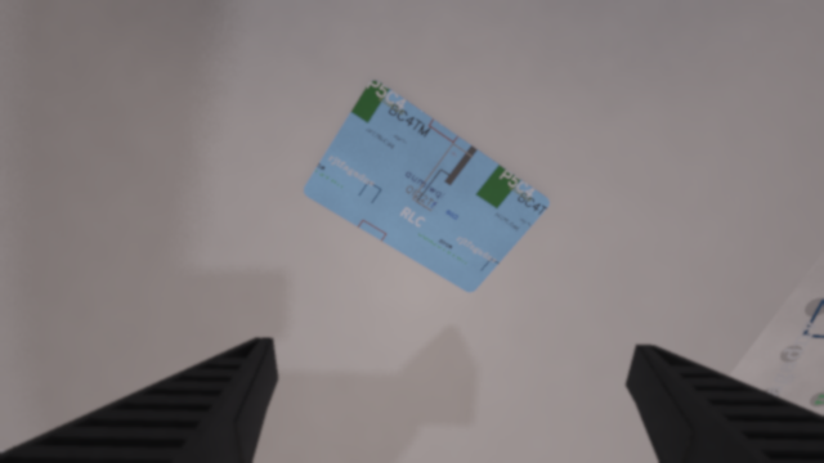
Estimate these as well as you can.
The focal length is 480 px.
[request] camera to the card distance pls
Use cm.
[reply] 19.0 centimetres
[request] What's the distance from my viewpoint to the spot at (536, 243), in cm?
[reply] 20.1 centimetres
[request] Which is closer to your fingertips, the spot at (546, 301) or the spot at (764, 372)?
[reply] The spot at (546, 301)
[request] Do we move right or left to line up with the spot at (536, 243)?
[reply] Right
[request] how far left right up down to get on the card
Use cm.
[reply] 0.6 centimetres left, 1.1 centimetres up
